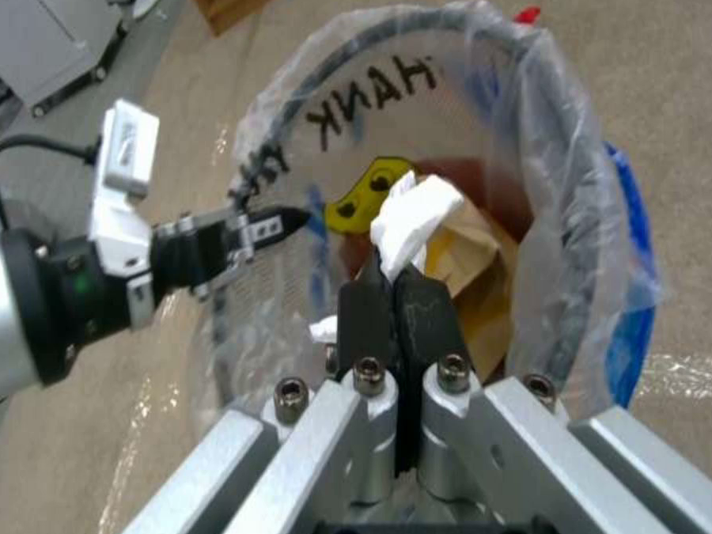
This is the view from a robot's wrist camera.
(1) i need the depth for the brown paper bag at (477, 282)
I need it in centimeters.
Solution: 28.8
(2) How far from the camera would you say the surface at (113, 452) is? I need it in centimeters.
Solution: 79.5
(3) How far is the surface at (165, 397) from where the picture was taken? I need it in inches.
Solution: 31.4
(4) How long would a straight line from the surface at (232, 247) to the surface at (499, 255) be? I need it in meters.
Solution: 0.188
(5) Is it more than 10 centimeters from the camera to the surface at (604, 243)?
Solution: Yes
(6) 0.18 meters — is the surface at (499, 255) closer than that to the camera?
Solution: No
